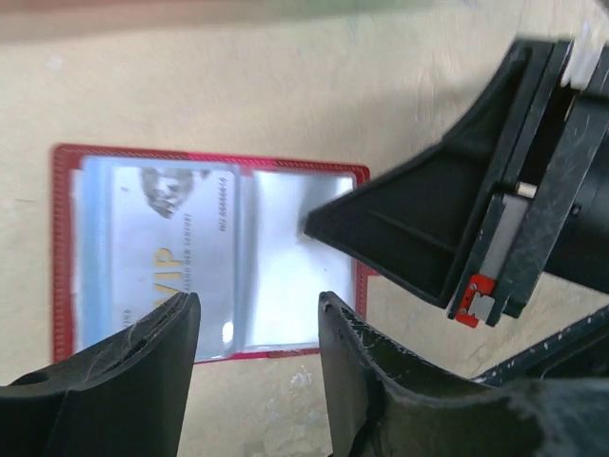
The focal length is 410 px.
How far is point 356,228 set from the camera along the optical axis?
0.193 meters

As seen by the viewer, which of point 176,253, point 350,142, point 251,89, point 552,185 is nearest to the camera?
point 552,185

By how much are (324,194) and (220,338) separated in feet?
0.305

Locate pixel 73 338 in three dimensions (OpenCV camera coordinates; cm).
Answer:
(-10.5, 5.0, 17.8)

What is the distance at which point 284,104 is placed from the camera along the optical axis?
21.3 centimetres

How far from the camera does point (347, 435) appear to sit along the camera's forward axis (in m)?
0.091

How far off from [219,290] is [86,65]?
11.8 cm

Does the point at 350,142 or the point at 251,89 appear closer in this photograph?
the point at 251,89

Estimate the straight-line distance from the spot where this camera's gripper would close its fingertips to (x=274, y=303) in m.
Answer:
0.070

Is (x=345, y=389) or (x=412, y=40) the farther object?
(x=412, y=40)

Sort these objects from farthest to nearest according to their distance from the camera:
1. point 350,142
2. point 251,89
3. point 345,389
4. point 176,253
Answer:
point 350,142 > point 251,89 > point 176,253 > point 345,389

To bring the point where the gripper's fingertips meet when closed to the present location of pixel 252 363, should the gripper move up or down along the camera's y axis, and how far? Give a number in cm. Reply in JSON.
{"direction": "down", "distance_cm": 4.5}

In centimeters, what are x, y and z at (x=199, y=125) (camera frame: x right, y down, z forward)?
(-5.1, -5.0, 19.6)

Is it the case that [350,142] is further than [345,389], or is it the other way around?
[350,142]

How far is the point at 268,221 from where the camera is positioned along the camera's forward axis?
212 mm

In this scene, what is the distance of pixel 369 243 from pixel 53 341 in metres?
0.150

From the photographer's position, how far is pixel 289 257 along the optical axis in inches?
8.57

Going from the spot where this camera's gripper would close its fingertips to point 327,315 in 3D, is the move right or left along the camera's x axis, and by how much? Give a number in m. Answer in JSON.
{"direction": "right", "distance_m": 0.024}

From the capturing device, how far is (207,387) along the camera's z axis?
0.679ft

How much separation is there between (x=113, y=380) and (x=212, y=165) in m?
0.137

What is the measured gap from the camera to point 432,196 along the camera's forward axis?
0.561 ft

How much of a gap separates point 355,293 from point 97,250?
13.9 cm

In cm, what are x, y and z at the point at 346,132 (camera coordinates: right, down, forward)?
(2.3, -5.3, 22.9)

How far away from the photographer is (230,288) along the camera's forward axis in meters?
0.199

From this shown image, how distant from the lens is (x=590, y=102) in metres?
0.123

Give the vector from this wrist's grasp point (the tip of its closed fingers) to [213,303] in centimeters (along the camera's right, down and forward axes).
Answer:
(-2.7, 1.0, 4.7)

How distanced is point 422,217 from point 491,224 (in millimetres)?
35
